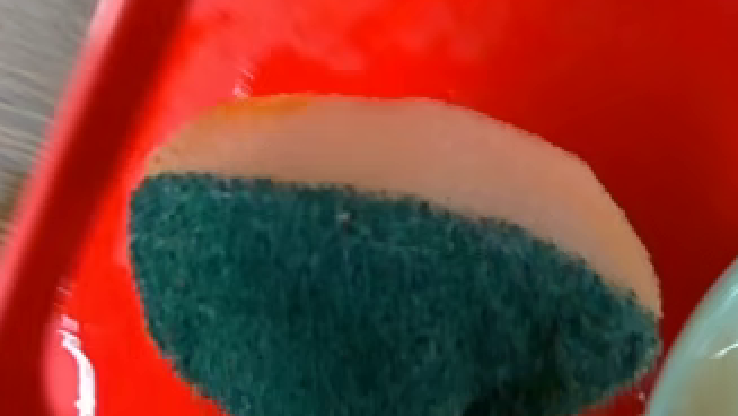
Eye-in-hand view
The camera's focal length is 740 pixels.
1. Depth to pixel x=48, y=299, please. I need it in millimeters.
168
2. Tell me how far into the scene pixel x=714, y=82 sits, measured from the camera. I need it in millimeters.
183
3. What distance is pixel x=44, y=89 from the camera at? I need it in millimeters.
164
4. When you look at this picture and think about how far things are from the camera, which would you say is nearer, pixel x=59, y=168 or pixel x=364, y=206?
pixel x=364, y=206
